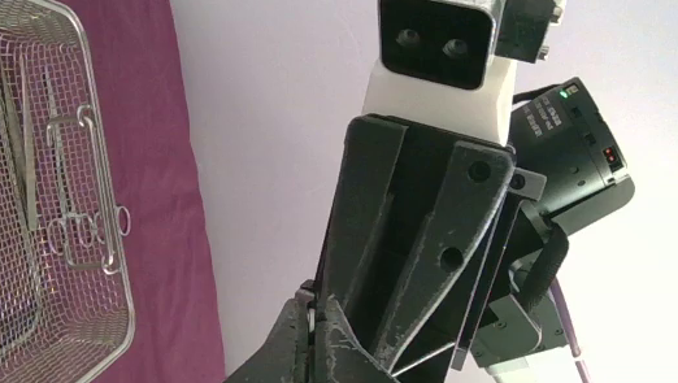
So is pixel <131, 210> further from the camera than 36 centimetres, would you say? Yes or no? yes
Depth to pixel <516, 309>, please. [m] 0.300 metres
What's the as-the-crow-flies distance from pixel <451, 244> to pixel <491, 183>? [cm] 2.5 centimetres
